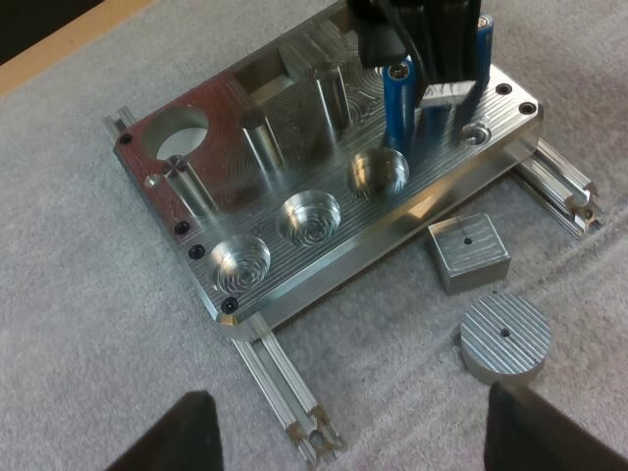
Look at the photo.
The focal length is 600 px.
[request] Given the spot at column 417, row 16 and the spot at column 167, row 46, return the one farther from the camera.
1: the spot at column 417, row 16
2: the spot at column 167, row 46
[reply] 2: the spot at column 167, row 46
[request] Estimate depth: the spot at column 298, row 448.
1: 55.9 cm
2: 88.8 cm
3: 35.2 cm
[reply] 3: 35.2 cm
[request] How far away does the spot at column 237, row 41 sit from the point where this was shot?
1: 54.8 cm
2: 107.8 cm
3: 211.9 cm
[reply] 1: 54.8 cm
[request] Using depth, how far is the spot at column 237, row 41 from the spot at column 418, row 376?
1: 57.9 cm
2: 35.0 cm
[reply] 2: 35.0 cm
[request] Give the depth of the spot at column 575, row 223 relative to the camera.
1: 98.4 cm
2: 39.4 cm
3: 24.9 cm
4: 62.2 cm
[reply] 2: 39.4 cm
